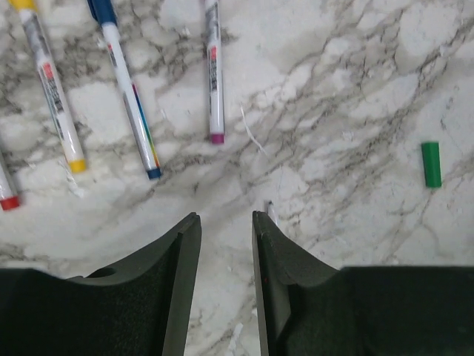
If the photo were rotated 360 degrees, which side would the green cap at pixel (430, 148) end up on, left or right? right
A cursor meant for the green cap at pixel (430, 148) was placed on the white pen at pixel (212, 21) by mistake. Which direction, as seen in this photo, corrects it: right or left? right
